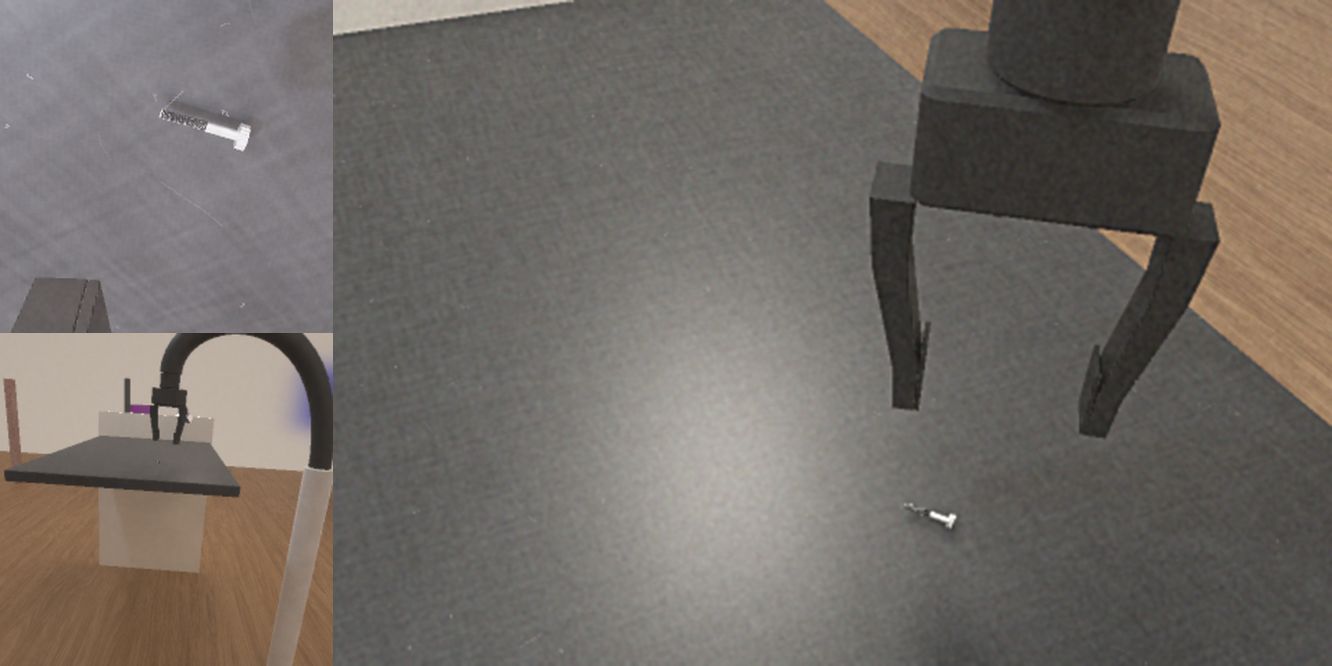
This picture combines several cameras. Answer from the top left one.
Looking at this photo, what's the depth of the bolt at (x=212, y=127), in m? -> 0.169 metres
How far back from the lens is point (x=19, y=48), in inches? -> 6.6 inches
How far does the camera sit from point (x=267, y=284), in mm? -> 219 millimetres
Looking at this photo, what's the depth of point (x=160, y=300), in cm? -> 23.5 centimetres
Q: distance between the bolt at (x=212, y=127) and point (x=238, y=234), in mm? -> 49 millimetres
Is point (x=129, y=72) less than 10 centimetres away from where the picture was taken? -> no
